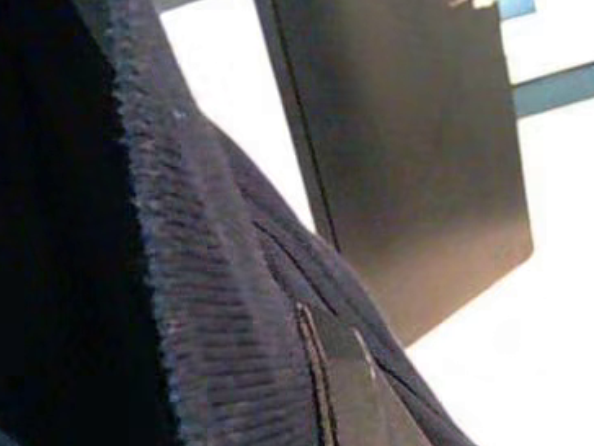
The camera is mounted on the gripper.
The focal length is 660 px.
1. What's the camera's distance to point x=301, y=437 in meters?
0.071 m
2. Would you say point x=359, y=301 or point x=288, y=437 is farther from the camera?
Point x=359, y=301
3. What's the camera's distance to point x=400, y=410 in meters?
0.078 m
4. Distance between point x=400, y=410 and point x=367, y=371 please
Report lengths in meters.
0.006 m
5. Quick check: how far is point x=359, y=301 from point x=301, y=437 in meters?
0.055 m
6. camera to point x=367, y=371 distance pls
Report lengths in meters.
0.081 m
